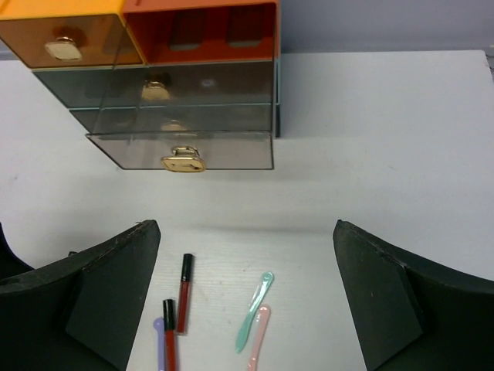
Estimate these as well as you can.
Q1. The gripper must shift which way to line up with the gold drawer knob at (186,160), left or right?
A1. left

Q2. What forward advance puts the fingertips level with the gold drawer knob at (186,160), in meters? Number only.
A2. 0.106

